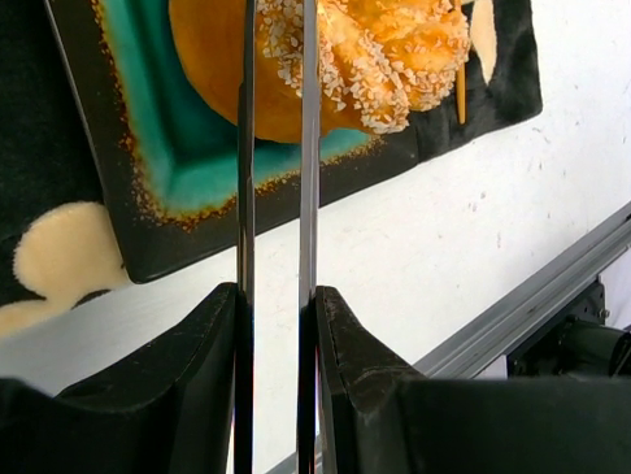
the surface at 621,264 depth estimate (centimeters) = 65
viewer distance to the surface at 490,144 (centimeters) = 44
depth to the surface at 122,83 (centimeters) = 22
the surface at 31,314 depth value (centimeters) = 22
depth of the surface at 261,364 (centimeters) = 32
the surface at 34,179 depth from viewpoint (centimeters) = 21
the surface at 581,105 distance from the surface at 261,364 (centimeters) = 44
